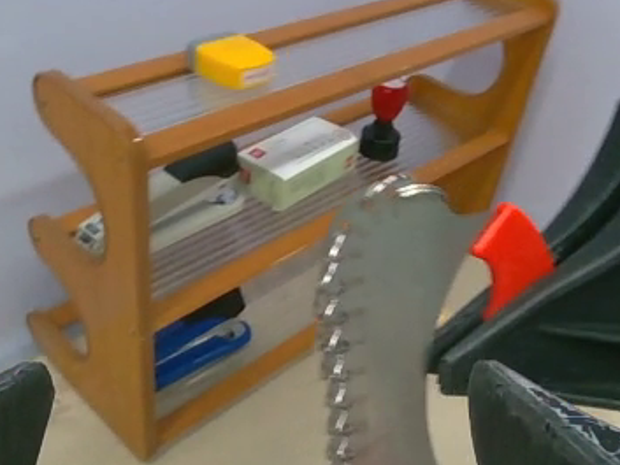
Could you check if pixel column 369, row 344 is closer to the camera than 16 centimeters? Return a boolean.
=> False
How far apart are pixel column 143, row 462 and pixel column 329, row 172 in real space, point to point in cm? Round it.
=> 30
Do you think pixel column 387, row 155 or pixel column 380, row 439 is closer to the camera?
=> pixel column 380, row 439
Tell me the distance from the viewpoint to pixel column 329, row 172. Report lengths in cm. Round it.
=> 63
Pixel column 387, row 332 — depth in cm? Round it.
=> 21
